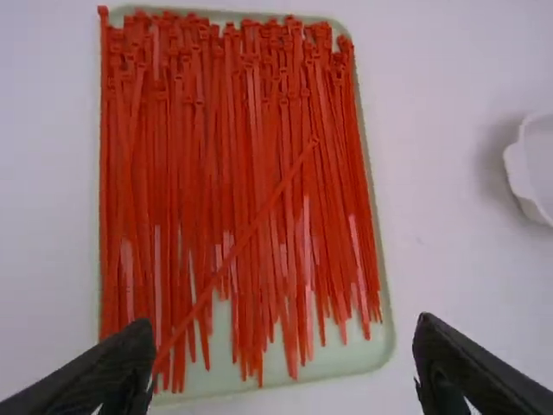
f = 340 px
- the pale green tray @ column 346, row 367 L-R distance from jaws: Right: 5.8 centimetres
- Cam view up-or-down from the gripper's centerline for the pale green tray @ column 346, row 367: Down
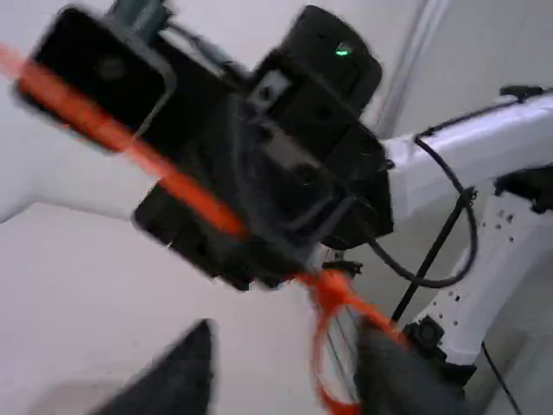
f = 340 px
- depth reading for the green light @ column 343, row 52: 21.0 centimetres
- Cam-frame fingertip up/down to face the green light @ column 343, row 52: Up
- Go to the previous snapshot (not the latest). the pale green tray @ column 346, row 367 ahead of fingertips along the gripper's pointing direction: 14.8 centimetres
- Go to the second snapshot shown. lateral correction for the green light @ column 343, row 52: Right
